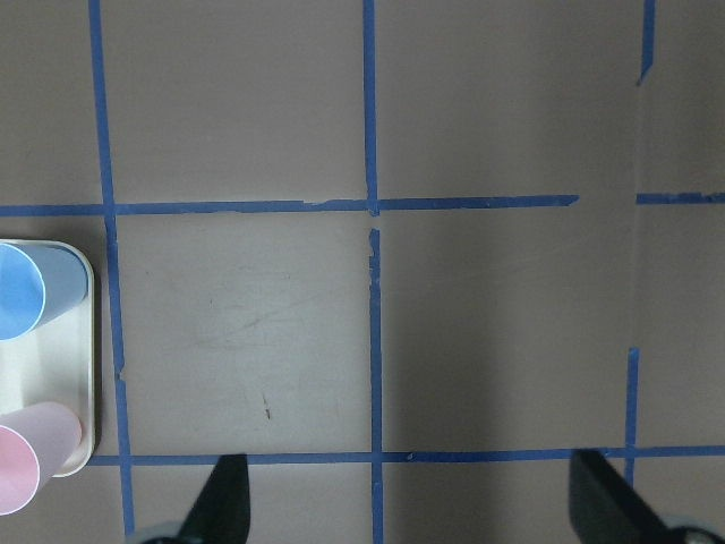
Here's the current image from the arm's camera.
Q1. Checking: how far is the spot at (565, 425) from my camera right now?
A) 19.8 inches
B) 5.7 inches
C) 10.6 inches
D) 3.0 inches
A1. A)

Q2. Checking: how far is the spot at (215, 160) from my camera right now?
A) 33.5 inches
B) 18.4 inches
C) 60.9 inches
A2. B)

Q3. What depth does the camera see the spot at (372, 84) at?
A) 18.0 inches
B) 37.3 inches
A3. A)

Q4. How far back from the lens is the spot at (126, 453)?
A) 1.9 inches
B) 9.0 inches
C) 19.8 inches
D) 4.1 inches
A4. C)

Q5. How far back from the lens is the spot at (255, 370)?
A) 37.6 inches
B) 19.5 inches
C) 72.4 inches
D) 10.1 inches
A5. B)

